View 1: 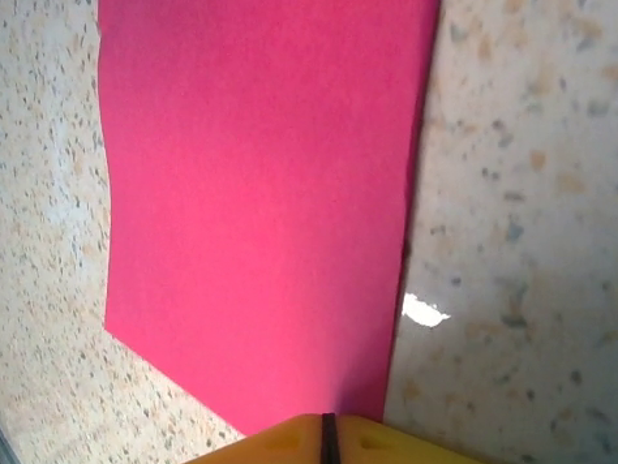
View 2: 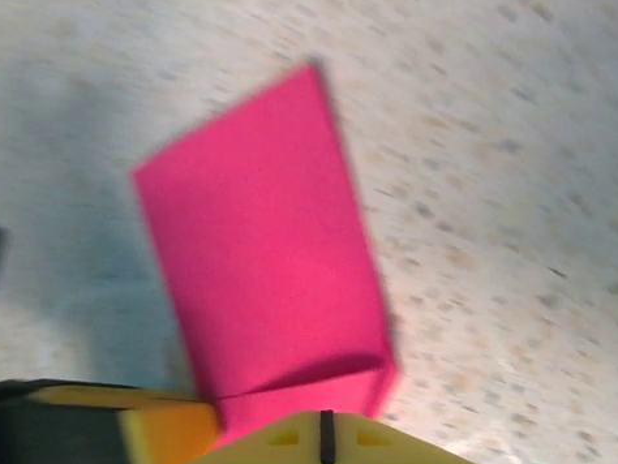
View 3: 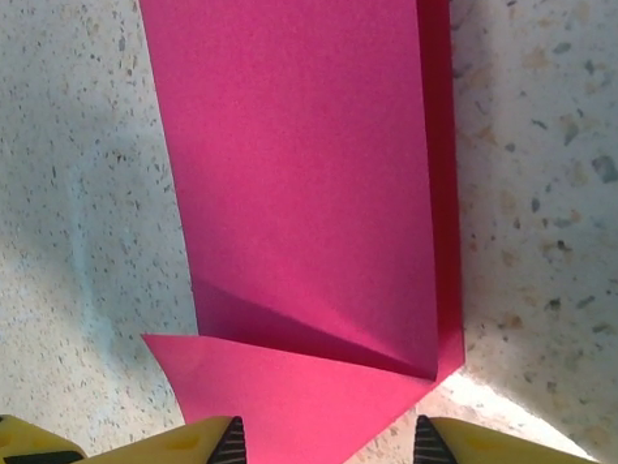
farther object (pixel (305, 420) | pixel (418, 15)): Pixel (305, 420)
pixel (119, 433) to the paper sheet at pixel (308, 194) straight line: 18.1 cm
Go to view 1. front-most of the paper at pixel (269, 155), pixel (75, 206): The paper at pixel (269, 155)
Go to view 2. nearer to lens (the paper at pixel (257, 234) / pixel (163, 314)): The paper at pixel (257, 234)
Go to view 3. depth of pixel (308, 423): 13.0 cm
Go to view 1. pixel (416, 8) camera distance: 6.8 cm
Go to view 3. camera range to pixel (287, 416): 13.6 cm
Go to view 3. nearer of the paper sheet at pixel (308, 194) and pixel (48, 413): The paper sheet at pixel (308, 194)
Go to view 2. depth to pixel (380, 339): 15.0 cm
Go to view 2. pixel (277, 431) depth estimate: 8.0 cm
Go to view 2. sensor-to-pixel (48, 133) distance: 26.4 cm
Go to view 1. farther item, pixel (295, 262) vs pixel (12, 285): Pixel (12, 285)
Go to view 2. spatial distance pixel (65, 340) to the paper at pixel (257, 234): 14.9 cm
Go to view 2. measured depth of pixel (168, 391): 21.4 cm
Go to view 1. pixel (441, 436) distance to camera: 7.7 cm
